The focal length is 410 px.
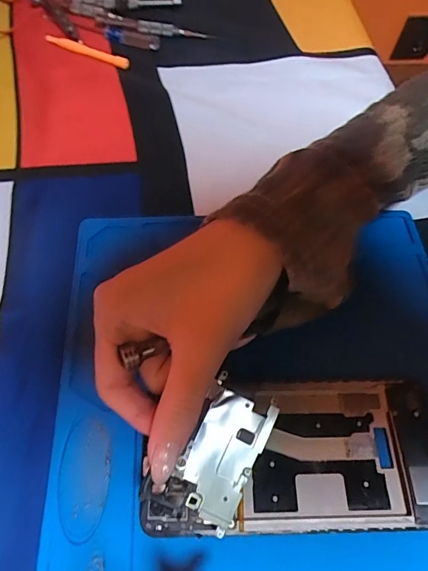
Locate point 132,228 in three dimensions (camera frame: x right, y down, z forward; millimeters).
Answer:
(-55, -38, 275)

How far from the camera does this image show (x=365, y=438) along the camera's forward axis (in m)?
0.215

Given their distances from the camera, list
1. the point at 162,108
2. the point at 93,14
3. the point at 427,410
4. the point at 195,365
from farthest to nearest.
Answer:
1. the point at 93,14
2. the point at 162,108
3. the point at 427,410
4. the point at 195,365

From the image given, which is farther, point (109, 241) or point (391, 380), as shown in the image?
point (109, 241)

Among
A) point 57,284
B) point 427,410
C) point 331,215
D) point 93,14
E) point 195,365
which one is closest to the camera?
point 195,365

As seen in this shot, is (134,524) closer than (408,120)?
Yes

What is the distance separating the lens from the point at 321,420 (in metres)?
0.218

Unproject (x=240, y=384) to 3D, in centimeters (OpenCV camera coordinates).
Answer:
(1.4, 5.4, 22.3)

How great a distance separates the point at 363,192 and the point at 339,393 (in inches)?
4.23

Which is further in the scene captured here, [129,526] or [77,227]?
[77,227]

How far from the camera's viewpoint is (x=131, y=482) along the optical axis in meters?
0.203

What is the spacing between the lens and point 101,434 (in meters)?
0.213

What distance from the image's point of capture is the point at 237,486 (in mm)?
185

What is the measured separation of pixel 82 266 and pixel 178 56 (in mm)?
238

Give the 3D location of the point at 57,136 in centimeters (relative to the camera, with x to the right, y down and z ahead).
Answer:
(-12.4, -11.9, 32.7)

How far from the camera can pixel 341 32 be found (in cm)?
45.1

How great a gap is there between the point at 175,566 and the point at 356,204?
0.190 m

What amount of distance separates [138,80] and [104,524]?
334 mm

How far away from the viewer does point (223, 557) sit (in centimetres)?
18.9

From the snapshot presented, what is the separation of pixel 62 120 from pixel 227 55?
16.2 cm

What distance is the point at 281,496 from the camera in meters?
0.201

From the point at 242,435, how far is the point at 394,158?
17.0 centimetres

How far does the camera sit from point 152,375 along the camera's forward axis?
0.644ft
